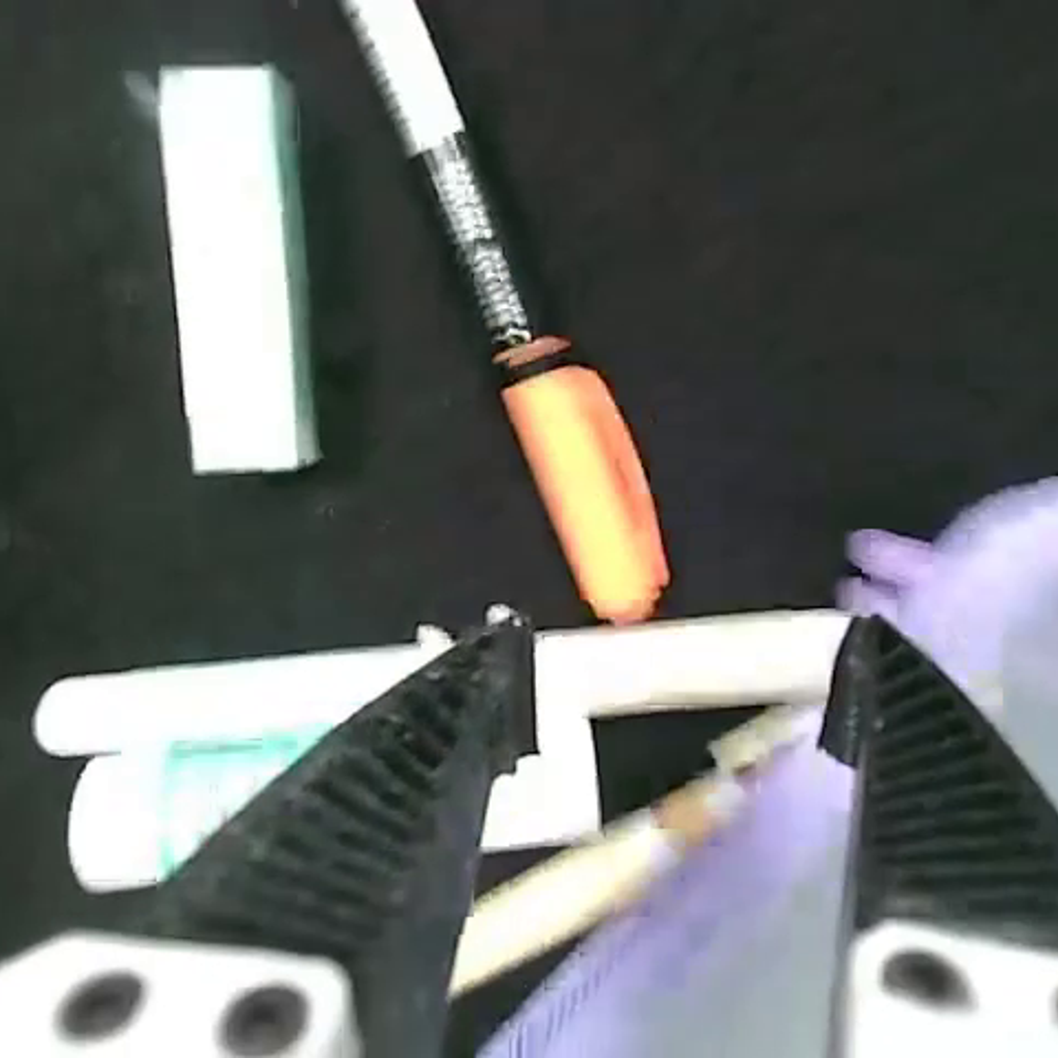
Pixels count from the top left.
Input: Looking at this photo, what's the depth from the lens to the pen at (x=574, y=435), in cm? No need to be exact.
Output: approx. 18 cm
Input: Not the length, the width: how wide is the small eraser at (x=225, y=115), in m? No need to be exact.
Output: approx. 0.02 m
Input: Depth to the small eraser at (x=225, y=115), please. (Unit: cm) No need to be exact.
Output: approx. 17 cm
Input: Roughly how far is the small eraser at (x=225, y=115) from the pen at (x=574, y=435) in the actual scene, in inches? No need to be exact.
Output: approx. 3 in
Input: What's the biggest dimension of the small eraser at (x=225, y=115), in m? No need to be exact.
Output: approx. 0.07 m
